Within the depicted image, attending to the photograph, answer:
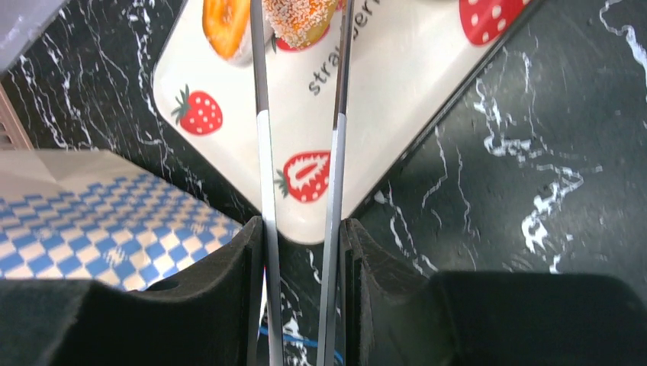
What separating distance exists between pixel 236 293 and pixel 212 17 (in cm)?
27.1

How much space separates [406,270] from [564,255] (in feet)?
0.734

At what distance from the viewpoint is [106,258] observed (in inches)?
9.01

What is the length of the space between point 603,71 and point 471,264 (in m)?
0.165

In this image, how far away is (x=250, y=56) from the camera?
0.300m

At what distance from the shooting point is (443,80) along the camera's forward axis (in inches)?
10.01

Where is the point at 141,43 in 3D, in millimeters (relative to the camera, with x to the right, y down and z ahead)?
(-205, -160, 368)

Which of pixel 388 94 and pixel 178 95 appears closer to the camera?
pixel 388 94

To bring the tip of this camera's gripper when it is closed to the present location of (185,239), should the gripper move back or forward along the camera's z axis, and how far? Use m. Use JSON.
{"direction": "forward", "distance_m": 0.100}

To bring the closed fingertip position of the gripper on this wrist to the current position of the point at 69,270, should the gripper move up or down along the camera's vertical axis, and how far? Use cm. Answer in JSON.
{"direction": "down", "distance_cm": 3.9}

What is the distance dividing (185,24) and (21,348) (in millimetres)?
366

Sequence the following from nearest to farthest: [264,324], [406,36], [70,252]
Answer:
[70,252], [406,36], [264,324]

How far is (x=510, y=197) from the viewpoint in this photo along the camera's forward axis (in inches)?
9.93

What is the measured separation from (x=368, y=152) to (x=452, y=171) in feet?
0.227

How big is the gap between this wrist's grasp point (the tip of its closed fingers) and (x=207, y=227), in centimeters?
14.0

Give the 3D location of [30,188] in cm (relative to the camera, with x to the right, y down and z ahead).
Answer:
(-23.8, 0.2, 26.6)

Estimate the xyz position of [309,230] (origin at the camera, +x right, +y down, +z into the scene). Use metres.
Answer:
(-0.013, 0.041, 0.308)

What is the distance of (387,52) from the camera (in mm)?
268

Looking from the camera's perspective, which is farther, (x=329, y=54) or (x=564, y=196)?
(x=329, y=54)

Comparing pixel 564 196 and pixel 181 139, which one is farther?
pixel 181 139

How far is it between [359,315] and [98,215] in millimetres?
251

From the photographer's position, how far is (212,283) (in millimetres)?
74

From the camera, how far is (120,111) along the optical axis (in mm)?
395

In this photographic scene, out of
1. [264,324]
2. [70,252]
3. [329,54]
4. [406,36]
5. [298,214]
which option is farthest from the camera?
[264,324]

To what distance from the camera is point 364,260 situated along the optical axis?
93mm

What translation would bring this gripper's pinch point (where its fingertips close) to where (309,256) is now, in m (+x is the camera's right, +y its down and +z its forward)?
(-0.006, 0.052, 0.176)

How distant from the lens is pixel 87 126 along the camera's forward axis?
0.422 m
